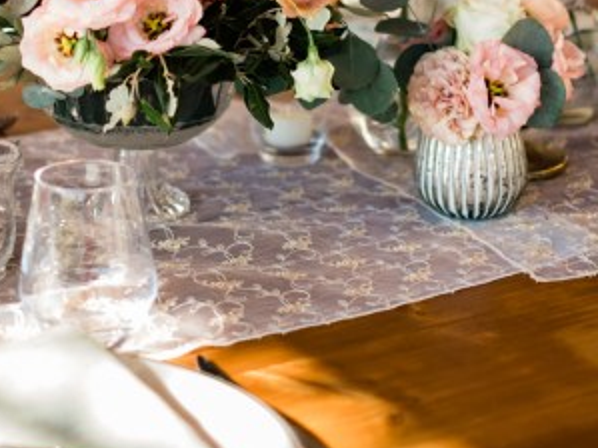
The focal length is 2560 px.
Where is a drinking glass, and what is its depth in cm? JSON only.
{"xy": [87, 251], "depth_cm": 148.6}
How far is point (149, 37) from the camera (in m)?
1.608
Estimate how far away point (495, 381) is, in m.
1.487
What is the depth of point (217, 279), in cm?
163.6
